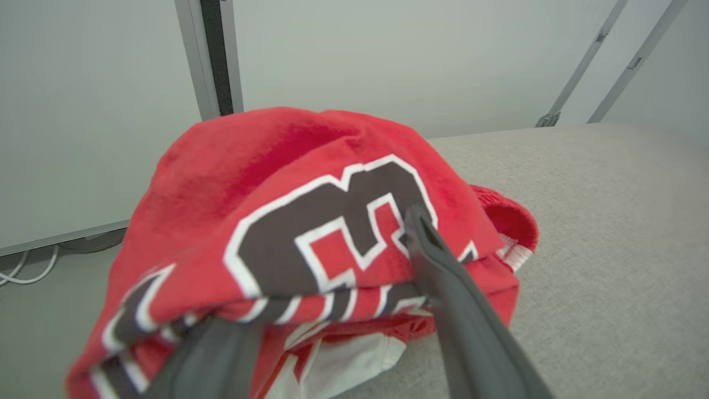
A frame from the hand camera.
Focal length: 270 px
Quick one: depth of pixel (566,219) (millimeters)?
284 mm
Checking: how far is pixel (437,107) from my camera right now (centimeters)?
71.8 cm
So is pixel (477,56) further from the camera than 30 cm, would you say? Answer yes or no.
yes
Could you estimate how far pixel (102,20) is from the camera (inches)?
13.1 in
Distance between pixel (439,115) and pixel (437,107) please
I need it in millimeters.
32 mm
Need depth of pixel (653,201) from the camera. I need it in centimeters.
34.1 cm
